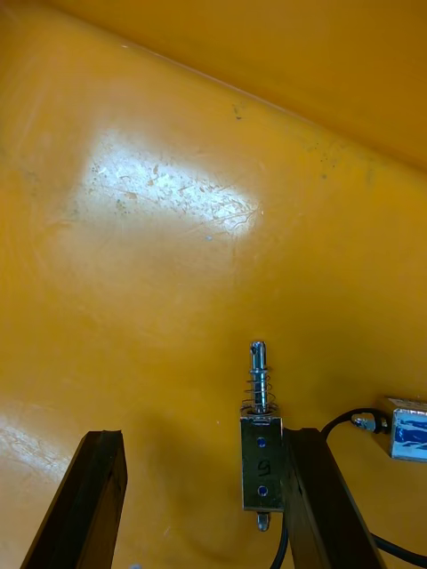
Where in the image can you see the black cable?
(336, 421)

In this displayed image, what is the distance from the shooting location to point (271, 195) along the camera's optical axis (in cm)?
12.8

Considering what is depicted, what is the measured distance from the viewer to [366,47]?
86 mm

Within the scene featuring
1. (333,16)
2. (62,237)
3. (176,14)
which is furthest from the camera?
(62,237)

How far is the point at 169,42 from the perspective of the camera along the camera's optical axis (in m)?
0.124

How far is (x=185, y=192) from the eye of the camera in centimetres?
13.2

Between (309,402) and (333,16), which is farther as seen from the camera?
(309,402)

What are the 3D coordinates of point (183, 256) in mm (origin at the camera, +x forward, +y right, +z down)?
(132, -8, -7)

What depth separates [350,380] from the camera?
0.124 metres

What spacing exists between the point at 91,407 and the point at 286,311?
83 millimetres

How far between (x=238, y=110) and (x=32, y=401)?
13.8 centimetres

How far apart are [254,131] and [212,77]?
26 millimetres

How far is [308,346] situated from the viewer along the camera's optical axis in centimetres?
12.6

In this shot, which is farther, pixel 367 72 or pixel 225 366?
pixel 225 366

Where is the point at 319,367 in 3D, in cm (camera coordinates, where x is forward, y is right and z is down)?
(12.5, 4.1, 3.3)

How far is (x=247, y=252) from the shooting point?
0.129 meters

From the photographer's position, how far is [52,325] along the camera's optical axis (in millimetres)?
137
